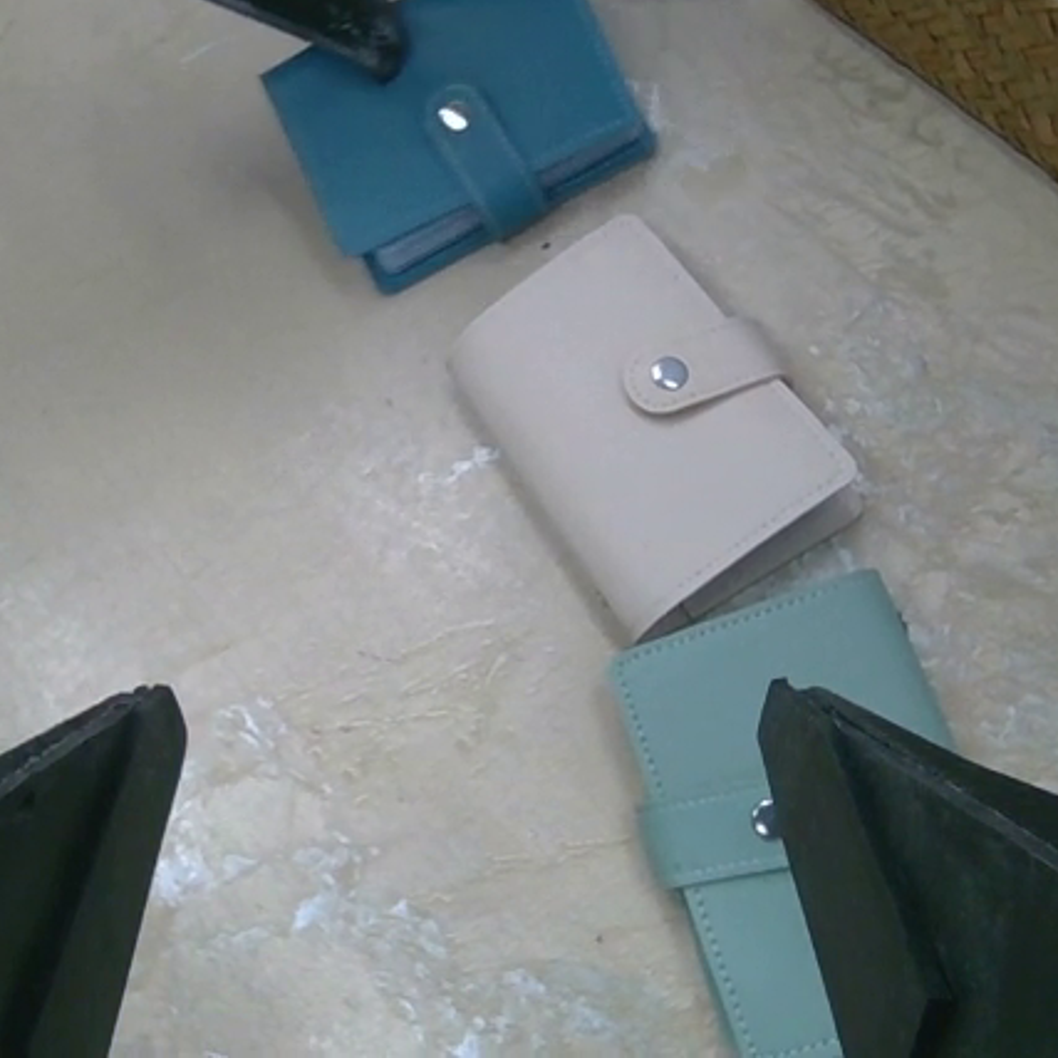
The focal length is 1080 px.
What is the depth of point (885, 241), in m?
0.33
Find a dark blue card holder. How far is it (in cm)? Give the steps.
Location: (447, 152)
Edge pixels: (313, 188), (606, 42)
Apparent size = √((606 - 313)² + (188 - 42)²) = 327 px
Real size ≈ 10.3 cm
Distance = focal length · real size / apparent size = 1080 · 10.3 / 327 = 34.0 cm
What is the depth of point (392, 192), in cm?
34.0
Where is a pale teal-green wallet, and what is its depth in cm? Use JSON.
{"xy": [818, 638], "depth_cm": 27.4}
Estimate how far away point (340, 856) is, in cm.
30.2
